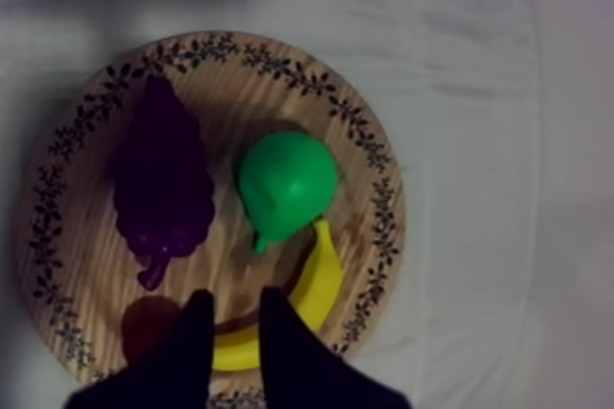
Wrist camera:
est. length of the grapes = 0.112 m
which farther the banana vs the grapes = the banana
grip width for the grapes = 0.059 m
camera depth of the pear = 0.262 m
